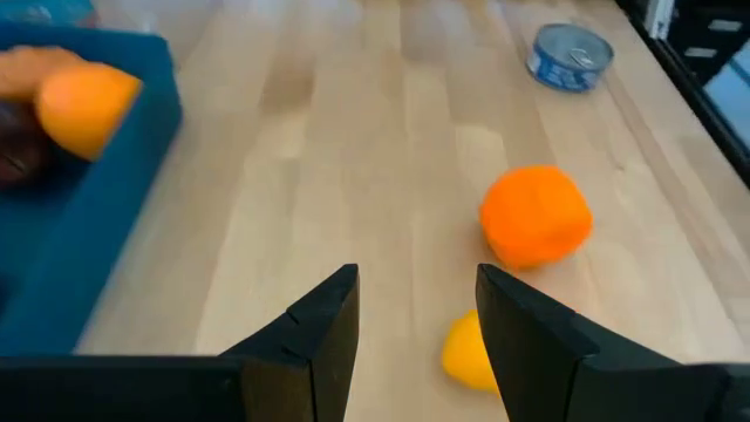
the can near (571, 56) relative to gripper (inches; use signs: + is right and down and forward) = [7.9, -3.0, 13.9]
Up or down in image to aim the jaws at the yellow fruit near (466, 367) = down
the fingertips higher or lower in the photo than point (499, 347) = higher
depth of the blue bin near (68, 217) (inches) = 8.1
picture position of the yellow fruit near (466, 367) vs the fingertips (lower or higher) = lower
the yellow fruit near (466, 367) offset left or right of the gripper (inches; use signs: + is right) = 1.6
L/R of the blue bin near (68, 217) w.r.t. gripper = left
